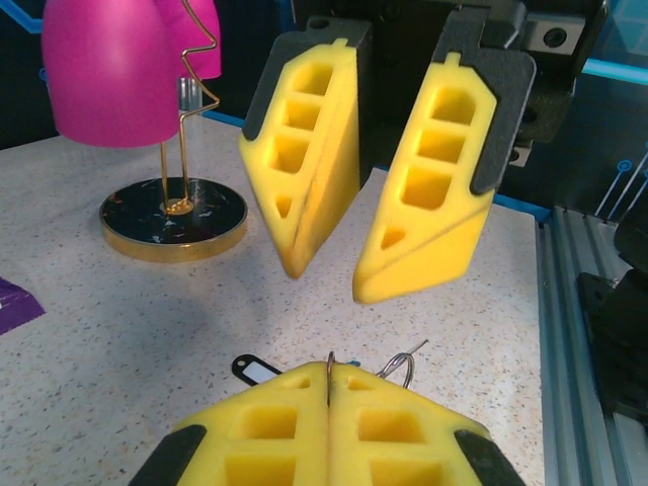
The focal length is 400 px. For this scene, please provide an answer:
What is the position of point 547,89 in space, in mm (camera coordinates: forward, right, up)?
(125, 71, 49)

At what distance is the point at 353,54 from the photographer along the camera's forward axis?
4.28 inches

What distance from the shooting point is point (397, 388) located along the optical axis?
0.257 ft

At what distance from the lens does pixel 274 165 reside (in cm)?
10.9

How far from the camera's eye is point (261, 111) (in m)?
0.109

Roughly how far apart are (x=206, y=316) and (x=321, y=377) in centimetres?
27.3

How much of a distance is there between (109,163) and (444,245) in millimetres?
572

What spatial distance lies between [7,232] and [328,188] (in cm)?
42.2

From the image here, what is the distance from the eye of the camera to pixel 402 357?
32.3 cm

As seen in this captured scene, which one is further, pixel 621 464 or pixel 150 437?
pixel 621 464

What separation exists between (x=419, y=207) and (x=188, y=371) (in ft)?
0.804

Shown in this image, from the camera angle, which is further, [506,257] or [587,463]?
[506,257]

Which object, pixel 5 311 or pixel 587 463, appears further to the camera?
pixel 5 311

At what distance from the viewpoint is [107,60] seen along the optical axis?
0.235 metres

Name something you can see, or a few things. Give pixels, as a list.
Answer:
- keyring [329,366]

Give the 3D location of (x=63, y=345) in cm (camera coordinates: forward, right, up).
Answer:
(28.9, -19.3, -7.7)

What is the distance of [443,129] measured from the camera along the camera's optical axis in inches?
3.80

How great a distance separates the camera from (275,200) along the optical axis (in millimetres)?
102
